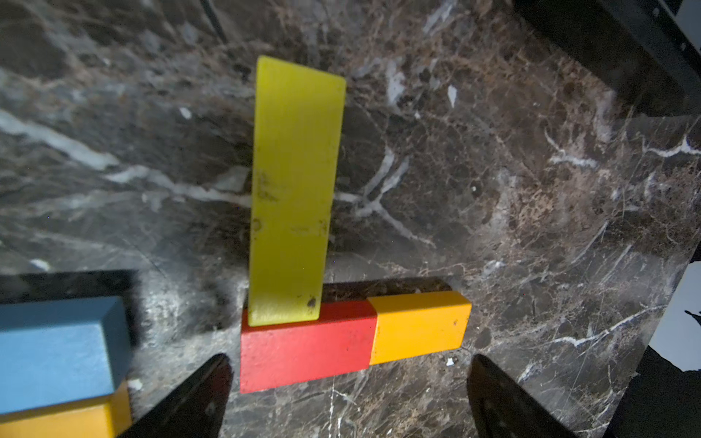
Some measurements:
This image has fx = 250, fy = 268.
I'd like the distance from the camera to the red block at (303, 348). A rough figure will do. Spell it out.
Eleven centimetres.
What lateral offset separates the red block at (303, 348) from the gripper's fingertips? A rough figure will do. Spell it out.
Left: two centimetres.
